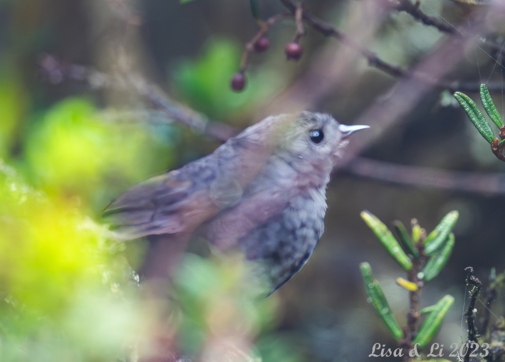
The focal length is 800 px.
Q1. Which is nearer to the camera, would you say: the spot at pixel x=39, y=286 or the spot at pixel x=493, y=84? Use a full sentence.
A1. Between the spot at pixel x=39, y=286 and the spot at pixel x=493, y=84, the one that comes first in depth is the spot at pixel x=39, y=286.

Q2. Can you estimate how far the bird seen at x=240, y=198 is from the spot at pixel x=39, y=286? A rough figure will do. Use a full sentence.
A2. A straight line from the spot at pixel x=39, y=286 to the bird seen at x=240, y=198 would be 8 centimeters long.

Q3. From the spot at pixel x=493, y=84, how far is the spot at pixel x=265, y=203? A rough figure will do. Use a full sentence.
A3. Between the spot at pixel x=493, y=84 and the spot at pixel x=265, y=203, the distance is 10 centimeters.

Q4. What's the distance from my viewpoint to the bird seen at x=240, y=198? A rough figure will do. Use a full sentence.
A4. Seen from the camera, the bird seen at x=240, y=198 lies at a depth of 30 centimeters.

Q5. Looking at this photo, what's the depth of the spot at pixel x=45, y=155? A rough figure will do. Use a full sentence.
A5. From the lens, the spot at pixel x=45, y=155 is about 31 centimeters away.

